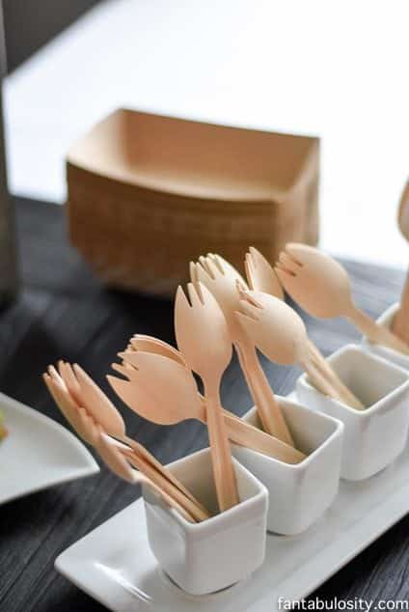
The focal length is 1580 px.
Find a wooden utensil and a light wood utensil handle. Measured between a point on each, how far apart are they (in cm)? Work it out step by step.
Wooden utensil: pixel (211, 368), depth: about 63.6 cm
Light wood utensil handle: pixel (220, 453), depth: about 63.3 cm
Offset in the image plane: about 3.4 cm
Depth offset = 63.6 - 63.3 = 0.3 cm
Total distance = sqrt(offset in the image plane^2 + depth offset^2) = sqrt(3.4^2 + 0.3^2) = 3.4 cm
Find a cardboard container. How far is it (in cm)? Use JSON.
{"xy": [186, 196], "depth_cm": 84.7}
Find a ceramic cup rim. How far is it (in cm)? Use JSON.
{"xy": [226, 513], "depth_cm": 61.6}
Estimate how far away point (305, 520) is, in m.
0.666
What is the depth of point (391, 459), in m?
0.706
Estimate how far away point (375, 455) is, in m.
0.693
